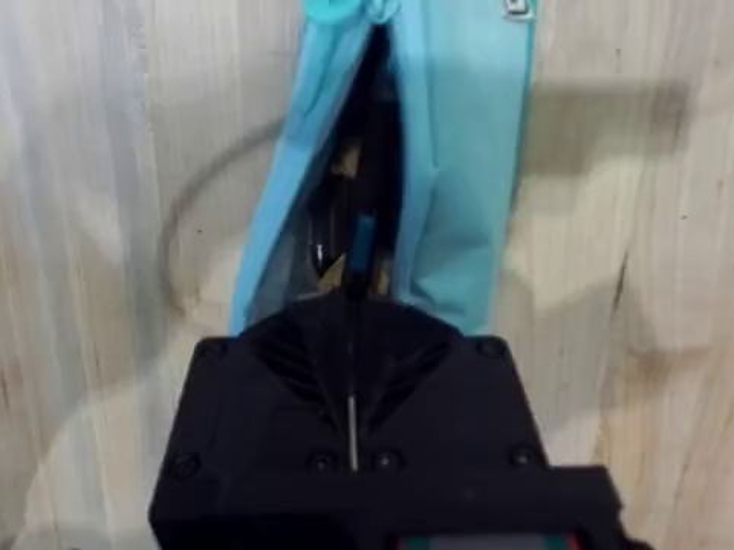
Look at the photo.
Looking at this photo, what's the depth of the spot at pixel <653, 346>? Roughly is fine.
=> ~28cm
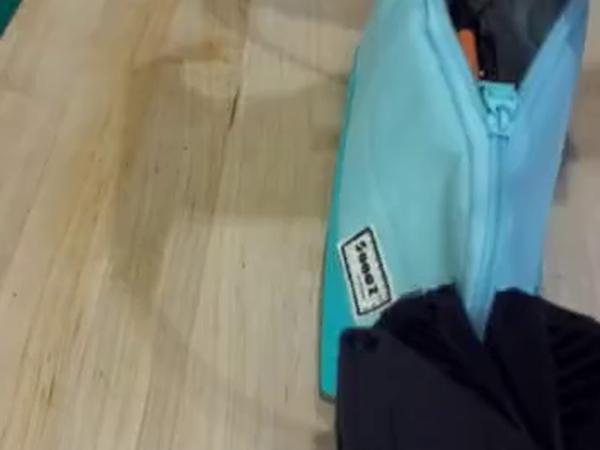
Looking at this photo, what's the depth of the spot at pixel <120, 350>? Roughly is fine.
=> ~27cm
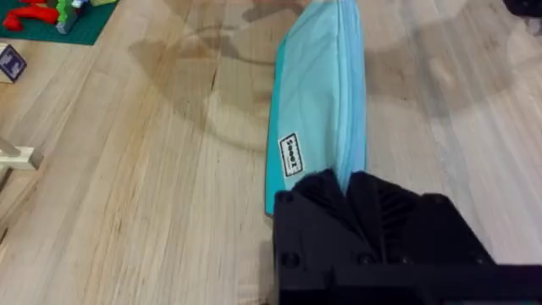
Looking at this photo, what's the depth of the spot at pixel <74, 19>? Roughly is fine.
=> ~37cm
